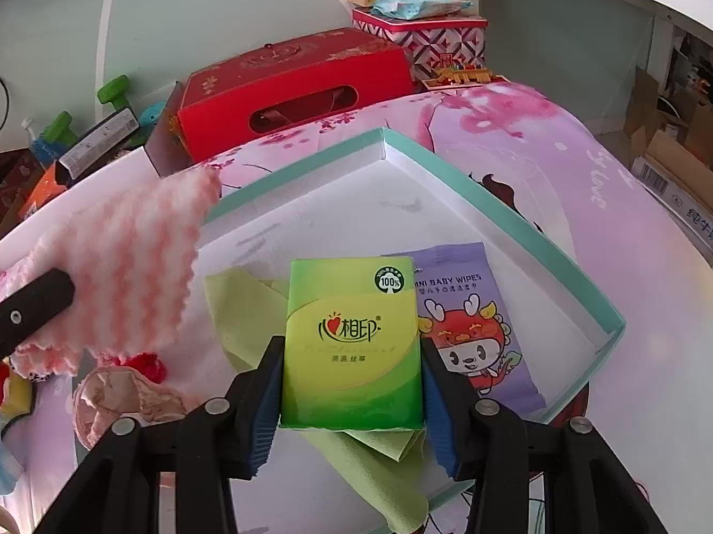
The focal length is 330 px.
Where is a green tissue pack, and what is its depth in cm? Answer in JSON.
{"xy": [352, 374], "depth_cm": 10.1}
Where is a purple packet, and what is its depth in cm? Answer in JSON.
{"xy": [459, 300], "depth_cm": 16.1}
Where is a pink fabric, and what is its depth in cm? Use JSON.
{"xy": [127, 251], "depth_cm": 12.4}
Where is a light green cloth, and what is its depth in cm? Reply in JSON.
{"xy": [382, 463], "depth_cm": 11.0}
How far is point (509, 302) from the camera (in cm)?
16.9
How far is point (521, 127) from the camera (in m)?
0.278
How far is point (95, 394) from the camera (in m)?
0.118
